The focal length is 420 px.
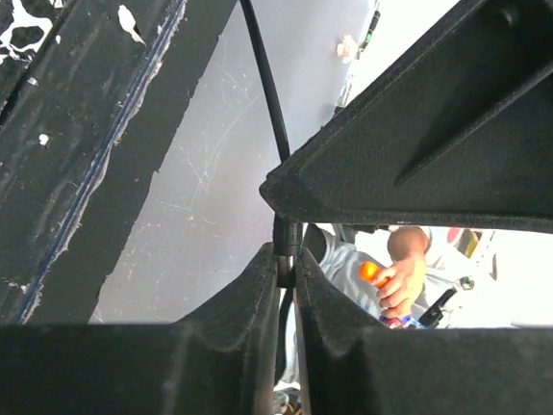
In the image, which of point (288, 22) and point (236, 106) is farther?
point (288, 22)

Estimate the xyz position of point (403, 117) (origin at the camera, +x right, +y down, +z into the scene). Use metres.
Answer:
(0.032, -0.022, 0.103)

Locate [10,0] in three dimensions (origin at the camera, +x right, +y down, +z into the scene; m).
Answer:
(-0.120, -0.093, 0.188)

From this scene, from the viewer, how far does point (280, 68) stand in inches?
19.13

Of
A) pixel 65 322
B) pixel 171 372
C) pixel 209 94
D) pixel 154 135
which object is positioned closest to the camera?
pixel 171 372

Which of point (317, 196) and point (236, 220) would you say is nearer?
point (317, 196)

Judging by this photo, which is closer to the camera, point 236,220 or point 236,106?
point 236,106

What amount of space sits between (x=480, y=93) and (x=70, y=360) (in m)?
0.102

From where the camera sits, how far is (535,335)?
0.108 feet

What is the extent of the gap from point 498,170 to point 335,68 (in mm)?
634

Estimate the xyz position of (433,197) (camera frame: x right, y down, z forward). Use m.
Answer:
(0.040, -0.002, 0.106)

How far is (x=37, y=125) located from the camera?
0.714 ft

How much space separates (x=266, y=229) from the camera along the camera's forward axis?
0.571 metres

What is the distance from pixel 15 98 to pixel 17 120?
1.1 cm

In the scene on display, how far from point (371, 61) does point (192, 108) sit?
663mm

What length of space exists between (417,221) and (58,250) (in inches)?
8.61

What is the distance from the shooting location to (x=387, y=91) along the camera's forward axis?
0.333 feet

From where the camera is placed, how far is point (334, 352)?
0.142 feet

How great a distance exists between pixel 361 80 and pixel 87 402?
89.0cm

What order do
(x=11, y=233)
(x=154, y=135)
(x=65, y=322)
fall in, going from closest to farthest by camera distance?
(x=11, y=233) < (x=65, y=322) < (x=154, y=135)

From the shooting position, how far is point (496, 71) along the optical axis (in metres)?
0.098

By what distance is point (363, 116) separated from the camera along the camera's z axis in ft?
0.342

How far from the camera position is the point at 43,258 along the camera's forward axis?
0.242 metres
